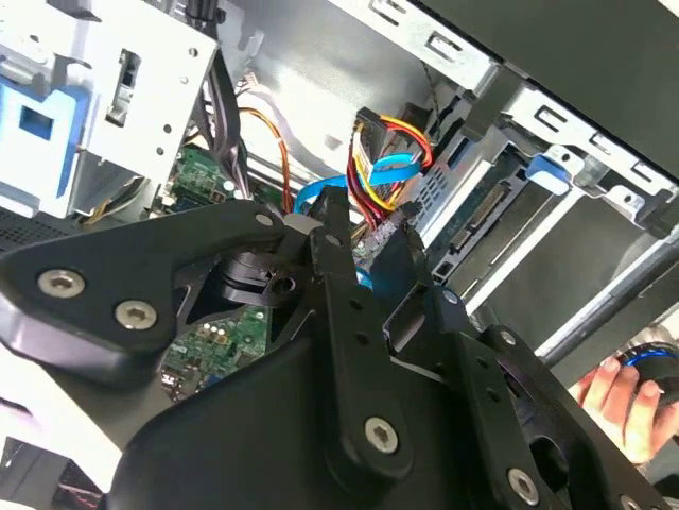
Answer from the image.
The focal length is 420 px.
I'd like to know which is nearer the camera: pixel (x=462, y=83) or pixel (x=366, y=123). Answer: pixel (x=462, y=83)
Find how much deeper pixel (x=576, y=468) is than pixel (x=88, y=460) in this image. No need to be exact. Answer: about 25 millimeters
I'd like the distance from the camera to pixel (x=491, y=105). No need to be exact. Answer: about 146 millimeters
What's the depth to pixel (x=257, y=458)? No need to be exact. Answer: about 59 millimeters
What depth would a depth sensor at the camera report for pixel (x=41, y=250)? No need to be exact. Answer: about 68 millimeters
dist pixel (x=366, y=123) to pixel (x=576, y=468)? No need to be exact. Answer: about 150 millimeters
